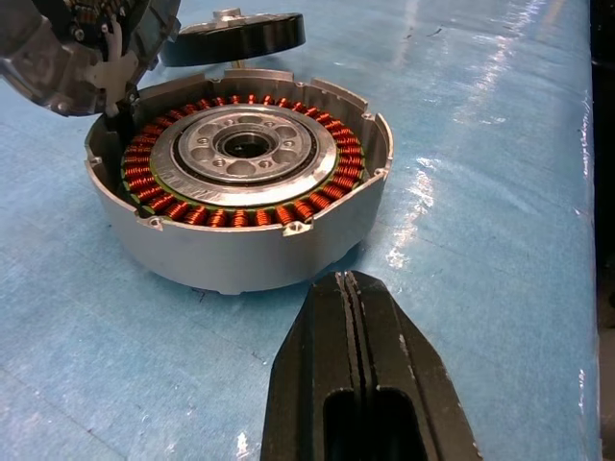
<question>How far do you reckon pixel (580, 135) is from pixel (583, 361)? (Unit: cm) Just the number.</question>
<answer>15.5</answer>
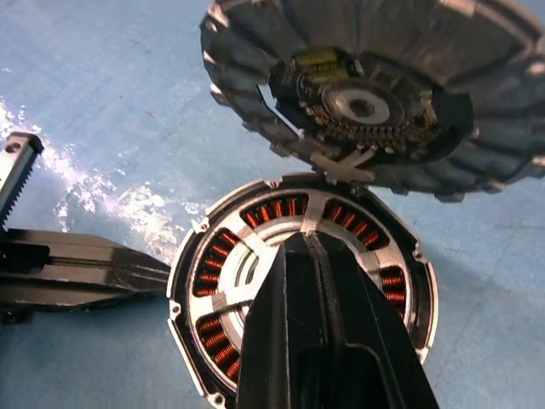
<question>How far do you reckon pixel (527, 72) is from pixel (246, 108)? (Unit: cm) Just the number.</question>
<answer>7.5</answer>
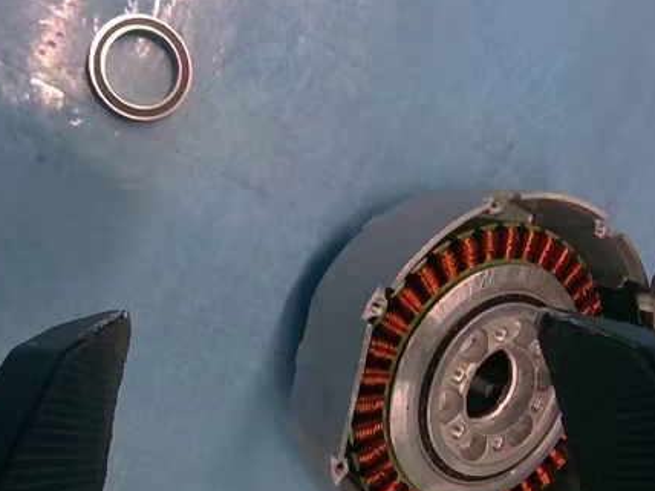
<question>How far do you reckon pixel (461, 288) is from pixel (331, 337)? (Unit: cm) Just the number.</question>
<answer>3.4</answer>
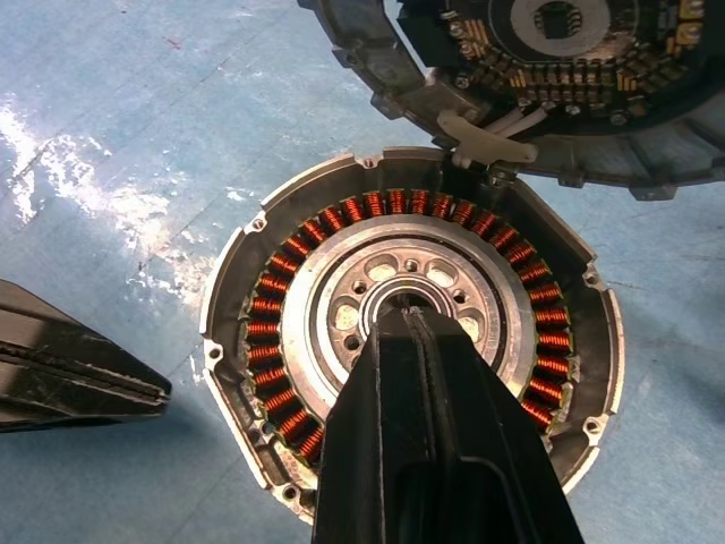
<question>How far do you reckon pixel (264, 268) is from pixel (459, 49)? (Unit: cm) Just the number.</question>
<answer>7.0</answer>
